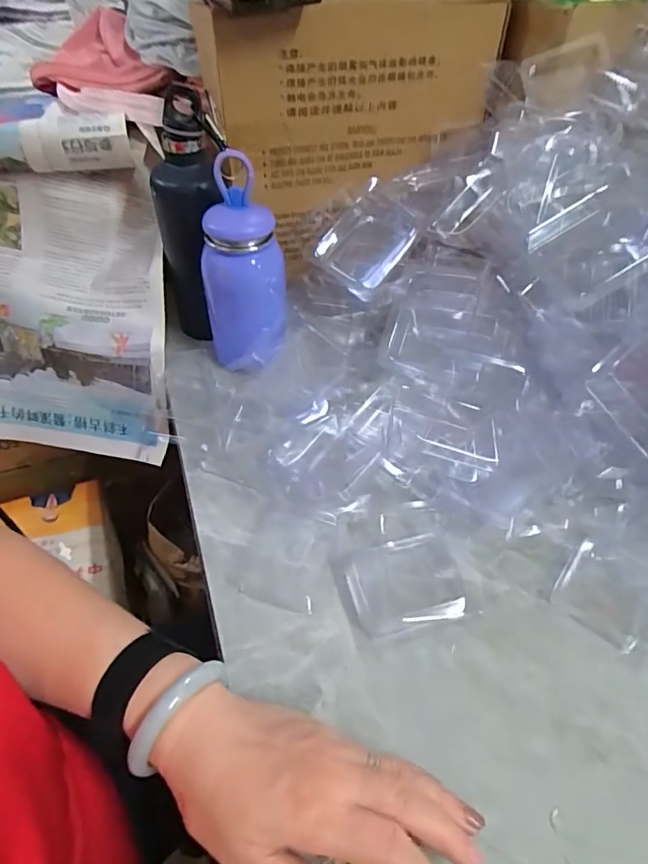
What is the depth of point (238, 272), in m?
0.443
